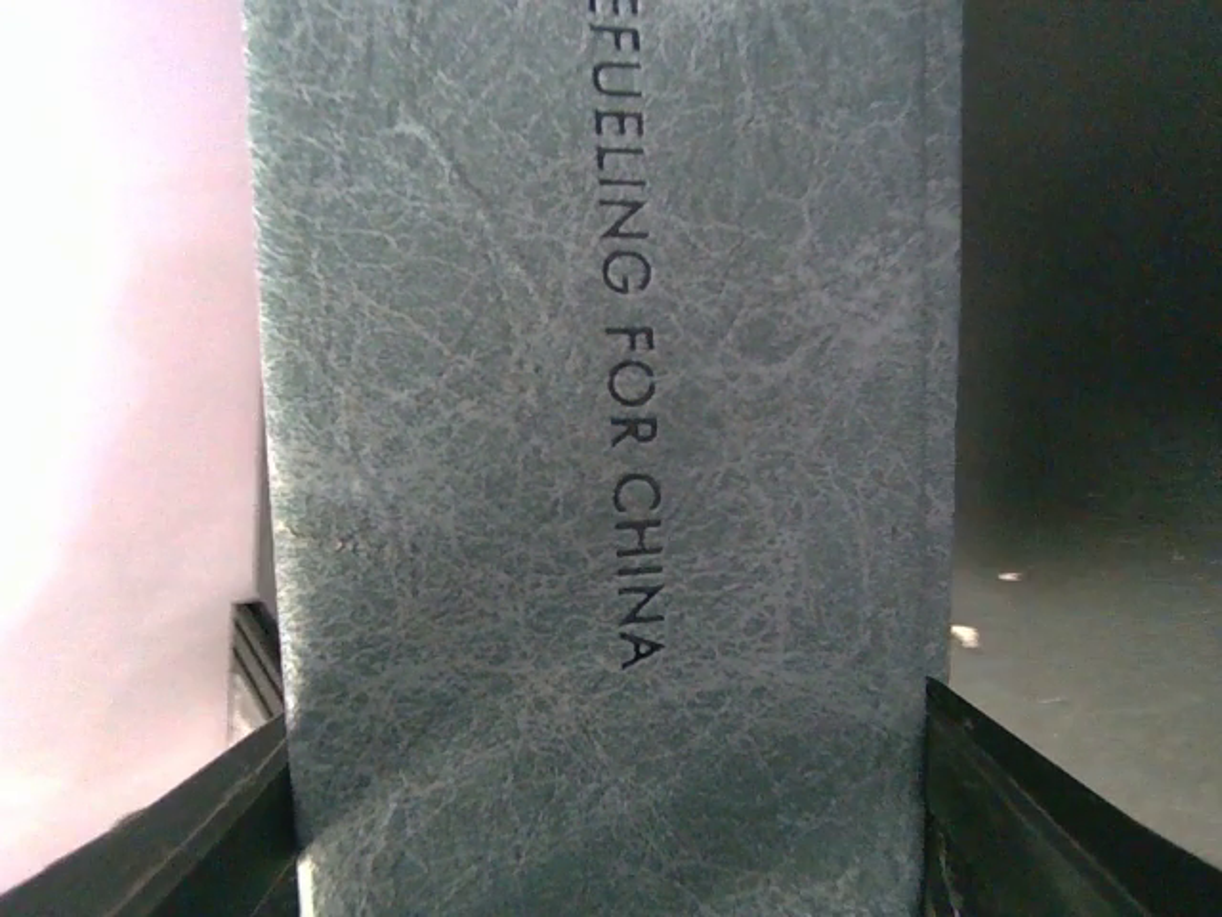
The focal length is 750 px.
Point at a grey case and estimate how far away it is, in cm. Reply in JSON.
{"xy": [608, 262], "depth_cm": 8.1}
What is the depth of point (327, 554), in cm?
7.8
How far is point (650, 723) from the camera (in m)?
0.09
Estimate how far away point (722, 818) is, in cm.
8.6
